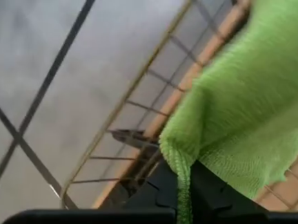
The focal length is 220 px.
> How much space is there between your fingertips and the green towel at x=180, y=168? A rough figure will do.
26 mm.
